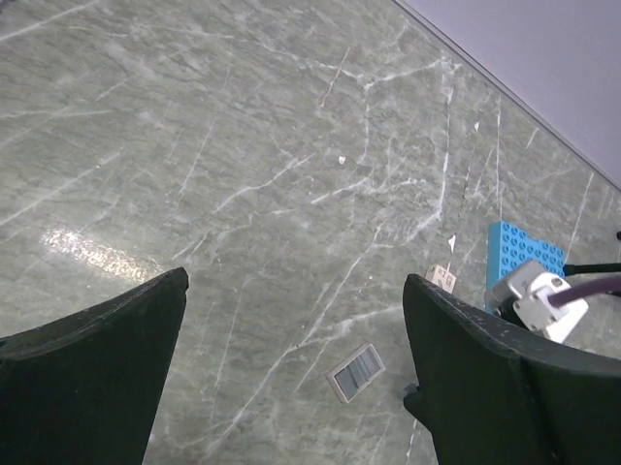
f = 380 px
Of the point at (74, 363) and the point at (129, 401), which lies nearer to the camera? point at (74, 363)
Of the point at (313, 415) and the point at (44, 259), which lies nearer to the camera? point at (44, 259)
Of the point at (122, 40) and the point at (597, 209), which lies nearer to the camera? point at (122, 40)
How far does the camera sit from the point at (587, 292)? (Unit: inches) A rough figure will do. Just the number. 8
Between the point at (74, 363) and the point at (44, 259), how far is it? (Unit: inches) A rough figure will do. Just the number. 10
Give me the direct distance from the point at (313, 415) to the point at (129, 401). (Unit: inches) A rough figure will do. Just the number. 11
